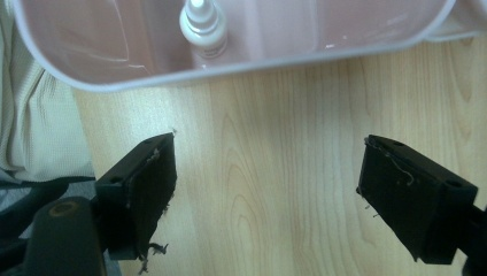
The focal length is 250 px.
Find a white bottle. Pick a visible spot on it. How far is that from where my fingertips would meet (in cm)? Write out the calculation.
Where the fingertips would meet: pixel (262, 152), depth ≈ 11.2 cm
White bottle: pixel (201, 17), depth ≈ 13.8 cm
Ahead = object depth − fingertip depth = 13.8 − 11.2 = 2.6 cm
Right of the fingertips ≈ -3.2 cm
Down from the fingertips ≈ -7.3 cm
Straight-line distance = √(ahead² + right² + down²) = √(2.6² + (-3.2)² + (-7.3)²) = 8.4 cm
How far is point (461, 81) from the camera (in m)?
0.227
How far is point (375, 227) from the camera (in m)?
0.250
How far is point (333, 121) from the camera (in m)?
0.228
